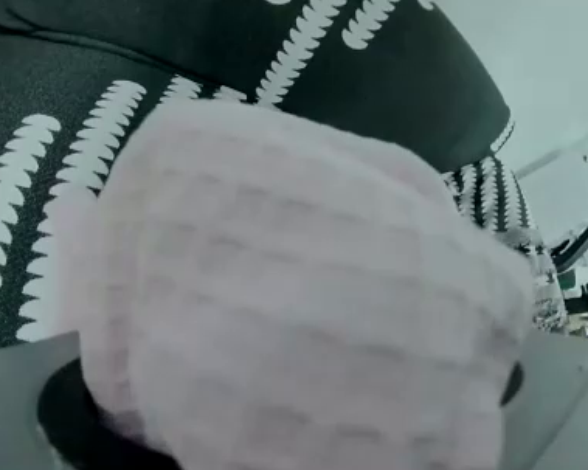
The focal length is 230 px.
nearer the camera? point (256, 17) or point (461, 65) point (256, 17)
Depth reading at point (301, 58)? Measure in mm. 288 millimeters
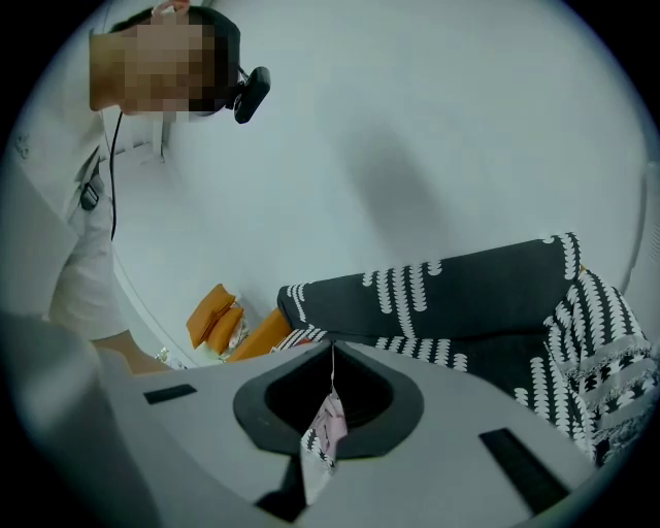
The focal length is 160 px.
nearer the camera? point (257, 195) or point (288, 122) point (288, 122)
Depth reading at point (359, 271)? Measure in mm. 681 millimeters
